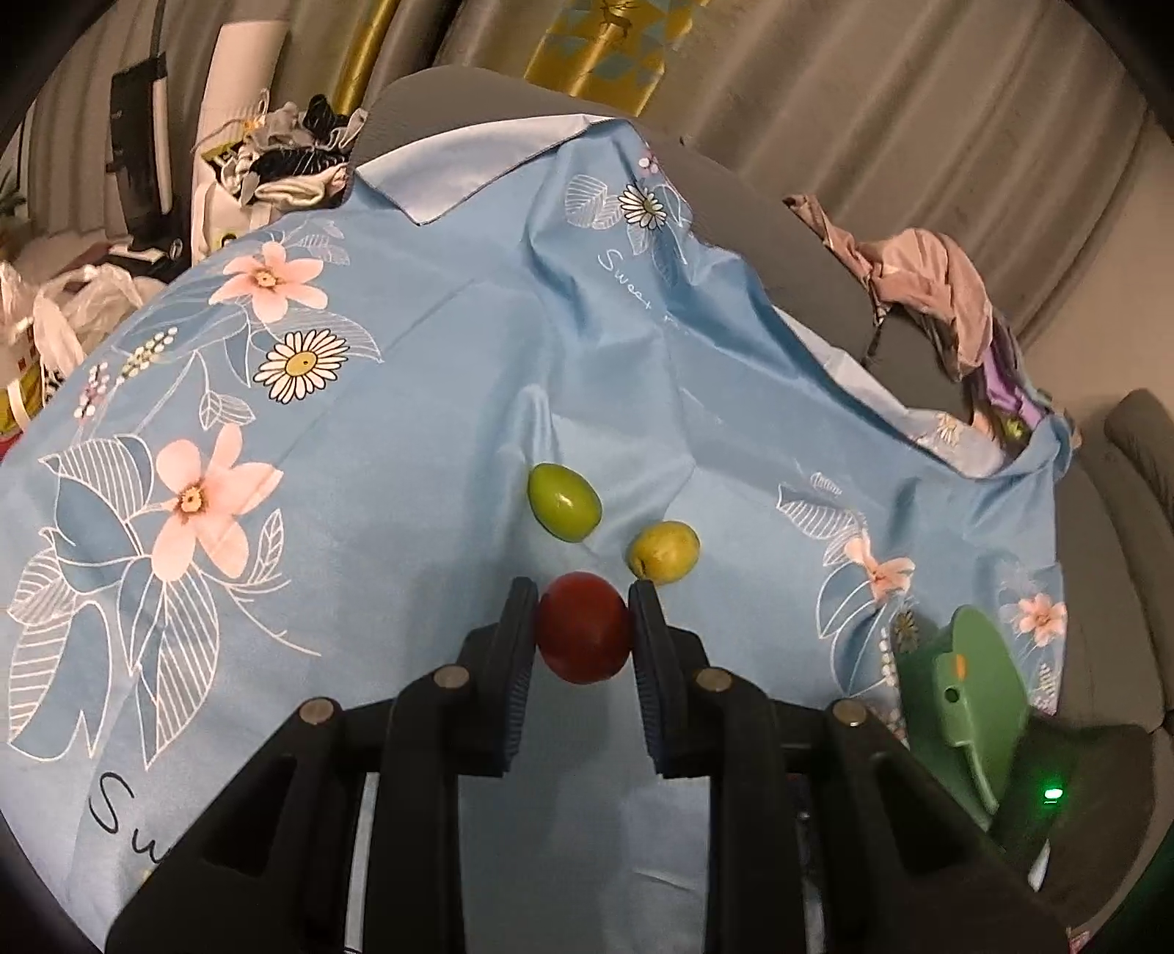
Is it true that the dark red fruit @ [585, 628] is closer to the camera than the yellow-green fruit @ [665, 552]? Answer: Yes.
If someone denied that the grey sofa-like seat @ [778, 221] is farther from the camera than the green fruit @ [563, 501], would they be right or wrong? Answer: Wrong.
